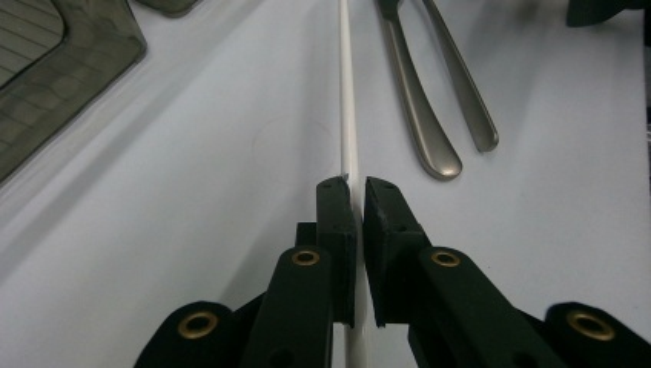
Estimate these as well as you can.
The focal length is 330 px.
Tell me if point (x=17, y=255) is farther away than point (x=601, y=54).
Answer:
No.
Where in the image do you see the thin white stick, and how far from the camera (in centimeters)?
Answer:
(x=349, y=115), 15.8 cm
Find the depth of point (x=189, y=262). In centimeters, please. Leave out the unit.
Answer:
13.0
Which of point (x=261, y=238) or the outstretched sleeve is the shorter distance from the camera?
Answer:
Outstretched sleeve not found.
